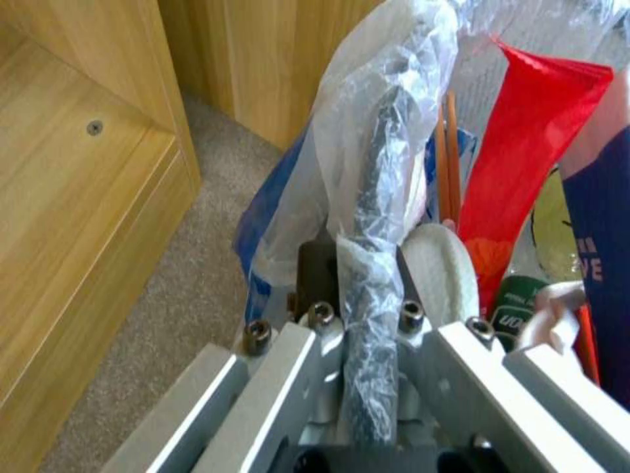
Q: Depth to the spot at (73, 63), please. Report lengths in millimetres. Tell me briefly.
A: Somewhere near 325 mm.
Q: Depth to the spot at (82, 412), please. Report lengths in millimetres. Tell me briefly.
A: Somewhere near 314 mm.
Q: Depth to the spot at (354, 108), please. Report lengths in millimetres. Tell me briefly.
A: Somewhere near 114 mm.
Q: Depth to the spot at (554, 123), please. Report lengths in millimetres. Tell me briefly.
A: Somewhere near 129 mm.
Q: Depth to the spot at (107, 209), please. Report lengths in millimetres. Tell me briefly.
A: Somewhere near 287 mm.
Q: Depth to the spot at (147, 62), please. Report lengths in millimetres. Tell me briefly.
A: Somewhere near 264 mm.
Q: What's the spatial distance between the spot at (107, 209) and the spot at (73, 63)? Report lengths in millimetres. Tell me briefly.
A: approx 135 mm
Q: What's the camera depth reading for the spot at (369, 31)? Report lengths in millimetres. Answer in a sentence.
A: The camera is 129 mm from the spot at (369, 31).
